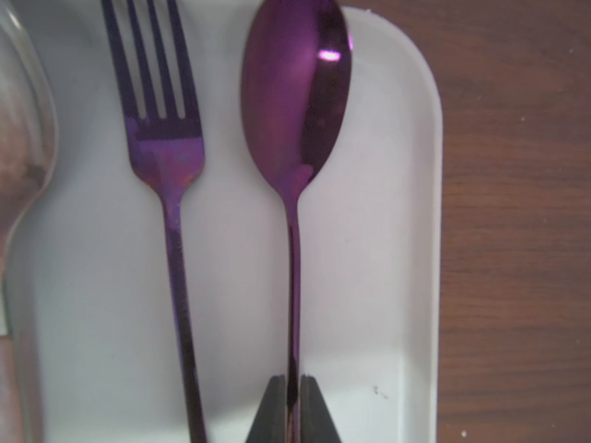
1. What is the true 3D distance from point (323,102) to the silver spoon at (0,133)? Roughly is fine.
9cm
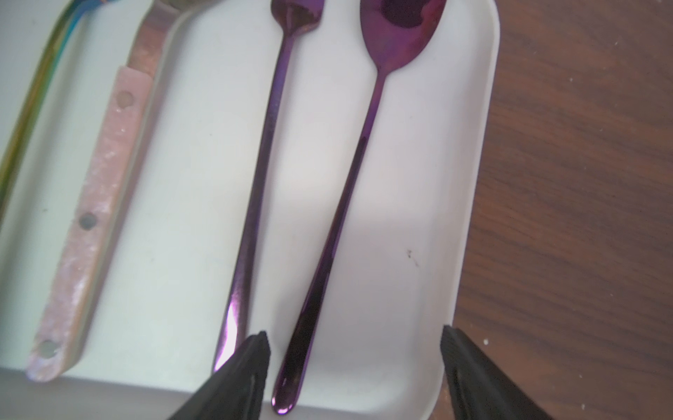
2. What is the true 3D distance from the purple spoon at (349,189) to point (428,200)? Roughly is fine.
4cm
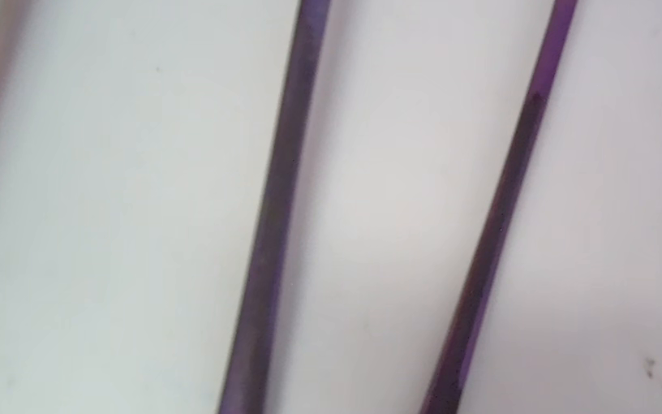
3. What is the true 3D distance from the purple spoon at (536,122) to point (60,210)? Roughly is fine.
9cm
